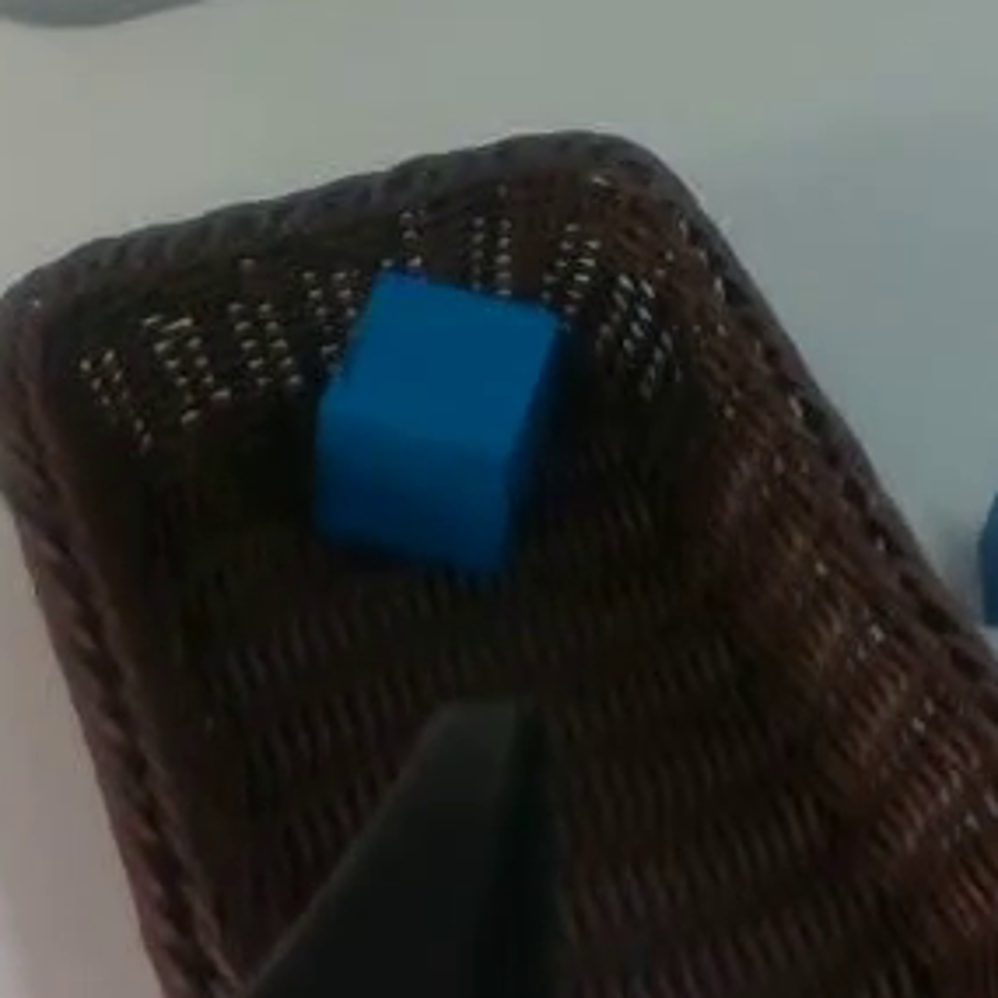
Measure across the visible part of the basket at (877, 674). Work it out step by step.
Real span: about 19.3 cm
Edge pixels: (106, 815), (921, 556)
Span in pixels = sqrt((921 - 106)^2 + (815 - 556)^2) = 855 px
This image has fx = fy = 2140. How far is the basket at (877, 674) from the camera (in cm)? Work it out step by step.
Distance = focal length * real span / span in pixels = 2140 * 19.3 / 855 = 48.3 cm
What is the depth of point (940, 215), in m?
0.681
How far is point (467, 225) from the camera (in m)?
0.584
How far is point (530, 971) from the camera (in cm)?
13.8
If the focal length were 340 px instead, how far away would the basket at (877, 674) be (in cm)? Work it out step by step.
Distance = focal length * real span / span in pixels = 340 * 19.3 / 855 = 7.7 cm
